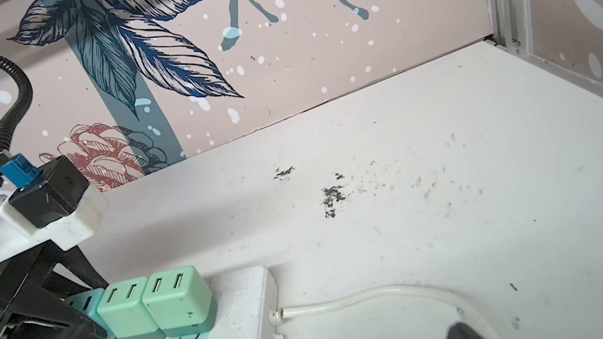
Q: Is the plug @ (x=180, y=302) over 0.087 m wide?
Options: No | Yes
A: No
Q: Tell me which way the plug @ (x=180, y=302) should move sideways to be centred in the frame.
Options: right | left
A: right
